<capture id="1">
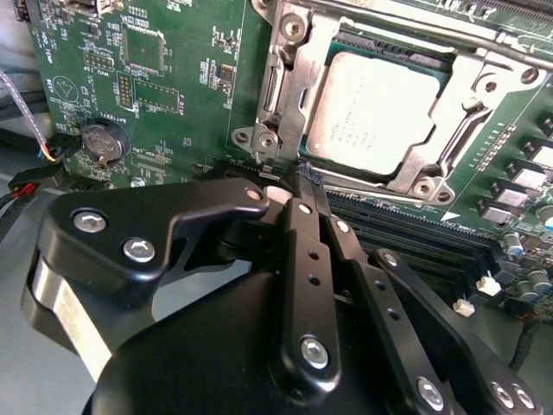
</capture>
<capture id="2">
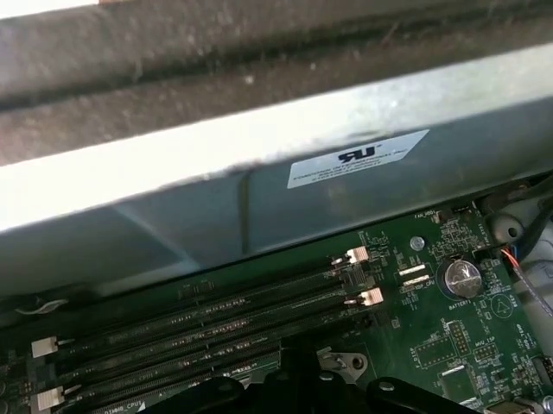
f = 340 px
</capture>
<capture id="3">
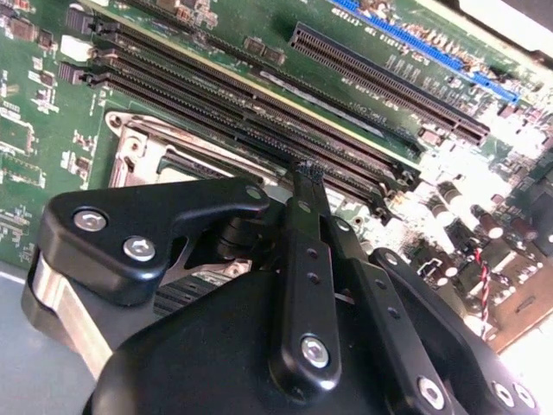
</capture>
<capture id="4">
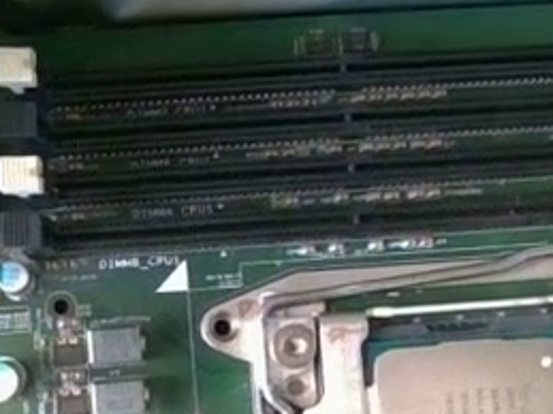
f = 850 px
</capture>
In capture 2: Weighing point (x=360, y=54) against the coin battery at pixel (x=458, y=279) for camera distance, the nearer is point (x=360, y=54).
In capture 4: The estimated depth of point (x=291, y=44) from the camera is 18 cm.
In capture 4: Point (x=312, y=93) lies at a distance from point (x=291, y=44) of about 1 cm.
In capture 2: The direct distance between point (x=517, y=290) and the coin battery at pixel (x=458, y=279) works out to 6 cm.
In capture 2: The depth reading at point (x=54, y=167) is 3 cm.
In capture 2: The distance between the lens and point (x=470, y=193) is 19 cm.
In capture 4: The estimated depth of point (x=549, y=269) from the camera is 17 cm.
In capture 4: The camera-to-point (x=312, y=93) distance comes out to 18 cm.
